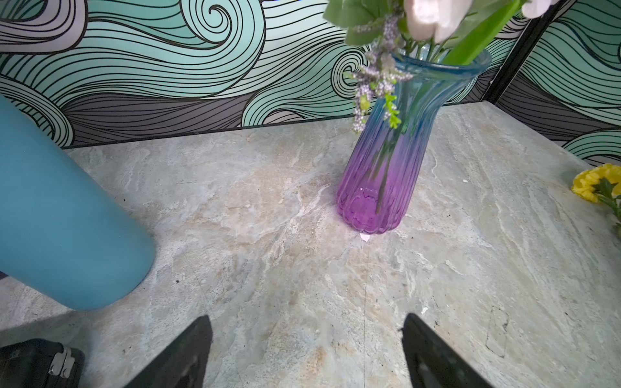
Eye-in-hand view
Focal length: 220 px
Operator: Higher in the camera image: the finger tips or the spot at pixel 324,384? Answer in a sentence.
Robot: The finger tips are higher in the camera image.
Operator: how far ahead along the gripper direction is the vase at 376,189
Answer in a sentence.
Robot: Projected onto the approach axis, the distance from the fingertips to the vase at 376,189 comes to 184 mm.
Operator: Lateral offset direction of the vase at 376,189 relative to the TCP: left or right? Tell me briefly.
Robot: The vase at 376,189 lies to the gripper's right.
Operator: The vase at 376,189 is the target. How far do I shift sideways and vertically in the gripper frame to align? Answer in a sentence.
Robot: Move the gripper 87 mm to the right and 25 mm down.
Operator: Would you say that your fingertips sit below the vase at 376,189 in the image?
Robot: Yes.
